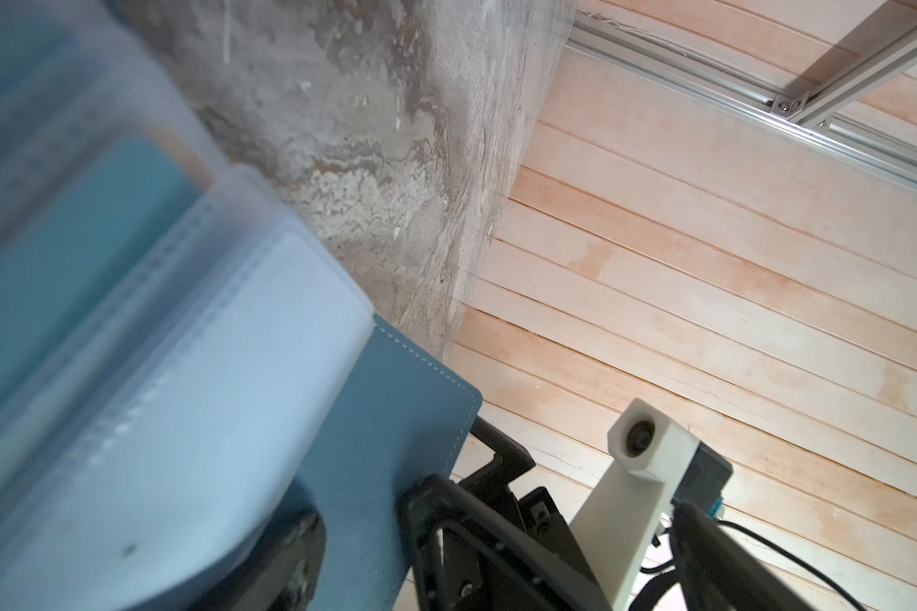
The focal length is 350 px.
Estimate the left/right move needed to align the gripper with the blue cover at (400, 418). Measure in cm. Return JSON. Count left as positive.
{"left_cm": 2.8}
Which way, up or down in the wrist camera picture, should the jaws move so they point straight at the blue cover at (400, 418)? Return JSON.
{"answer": "up"}
The blue cover at (400, 418) — how far ahead of the fingertips along the approach axis? Measure in cm. Return JSON.
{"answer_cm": 2.5}
